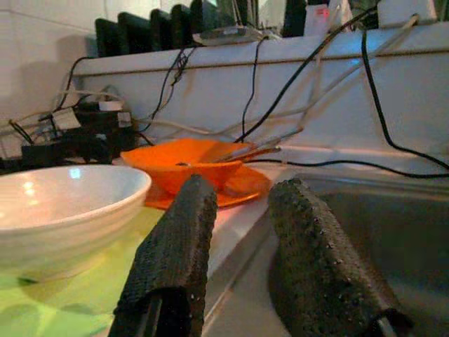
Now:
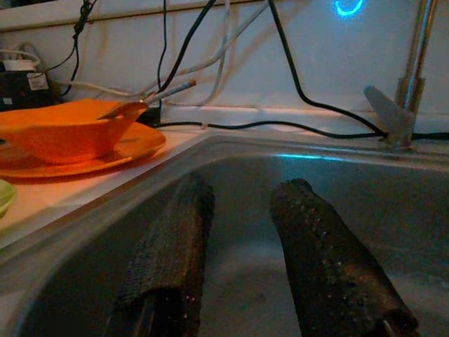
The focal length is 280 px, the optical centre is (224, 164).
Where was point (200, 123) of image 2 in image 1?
[280, 161]
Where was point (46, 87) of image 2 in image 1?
[130, 124]
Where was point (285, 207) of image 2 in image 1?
on the gripper
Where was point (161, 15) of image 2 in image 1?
[250, 66]
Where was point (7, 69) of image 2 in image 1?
[101, 109]
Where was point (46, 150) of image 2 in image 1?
hidden
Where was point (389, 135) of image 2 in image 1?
out of view
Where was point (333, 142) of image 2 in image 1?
[412, 181]
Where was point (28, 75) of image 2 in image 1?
[118, 114]
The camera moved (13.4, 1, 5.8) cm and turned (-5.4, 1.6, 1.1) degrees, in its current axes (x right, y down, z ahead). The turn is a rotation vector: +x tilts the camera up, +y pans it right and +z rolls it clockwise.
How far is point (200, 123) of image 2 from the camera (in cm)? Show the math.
Match in image 1: (280, 161)
Lens distortion: small
Without the rotation = (280, 161) rotated by (5.4, -1.6, -1.1) degrees = (272, 134)
Shift in x = 272 - 200 = 72 px
Pixels from centre = 272 - 224 = 48 px
Depth = (focal length × move right - pixels from centre × move ahead) / shift = (280 × 13.4 - 48 × 5.8) / 72 = (3752 - 278.4) / 72 = 3473.6 / 72 = 48.2 cm
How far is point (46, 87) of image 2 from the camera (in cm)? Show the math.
Match in image 1: (130, 124)
Lens distortion: small
Without the rotation = (130, 124) rotated by (5.4, -1.6, -1.1) degrees = (118, 98)
Shift in x = 118 - 46 = 72 px
Pixels from centre = 118 - 224 = -106 px
Depth = (focal length × move right - pixels from centre × move ahead) / shift = (280 × 13.4 - (-106) × 5.8) / 72 = (3752 - (-614.8)) / 72 = 4366.8 / 72 = 60.7 cm
